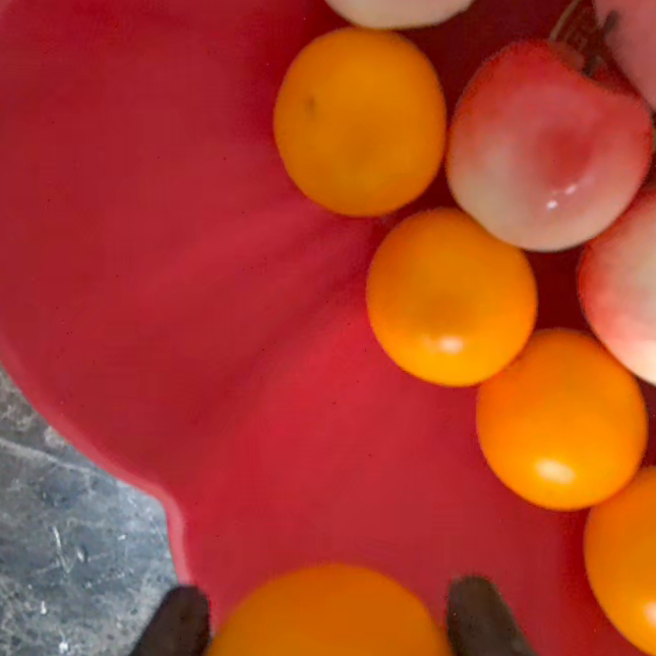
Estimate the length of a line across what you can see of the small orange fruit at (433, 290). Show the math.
True size ≈ 3.3 cm
Edge pixels: (376, 252), (521, 349)
Apparent size = √((521 − 376)² + (349 − 252)²) = 174 px
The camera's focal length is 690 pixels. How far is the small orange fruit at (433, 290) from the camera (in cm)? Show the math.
Distance from the camera = focal length × true size / apparent size = 690 × 3.3 / 174 = 13.1 cm
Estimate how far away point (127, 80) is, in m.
0.117
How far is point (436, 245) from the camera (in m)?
0.131
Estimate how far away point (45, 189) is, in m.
0.115
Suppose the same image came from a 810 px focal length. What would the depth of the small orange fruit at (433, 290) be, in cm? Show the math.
Distance from the camera = focal length × true size / apparent size = 810 × 3.3 / 174 = 15.4 cm
